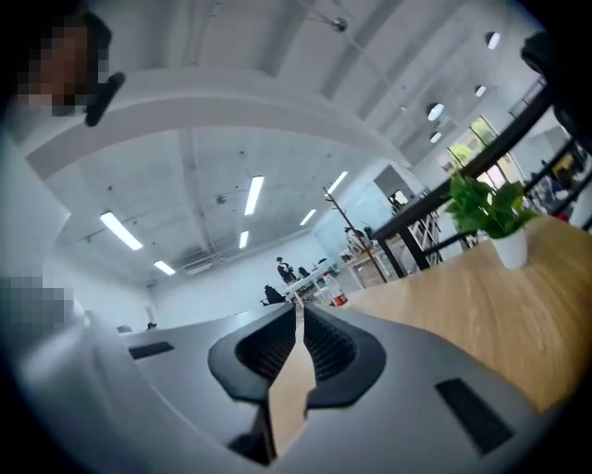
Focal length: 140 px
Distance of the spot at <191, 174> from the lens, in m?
About 2.115 meters.
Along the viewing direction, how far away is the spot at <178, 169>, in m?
About 1.871 meters.
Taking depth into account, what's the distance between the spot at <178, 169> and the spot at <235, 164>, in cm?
About 118.3 centimeters.
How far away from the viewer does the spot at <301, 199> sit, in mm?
About 6018 millimeters.
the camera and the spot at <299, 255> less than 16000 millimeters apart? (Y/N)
Y.
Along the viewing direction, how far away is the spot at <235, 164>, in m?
About 2.730 meters.
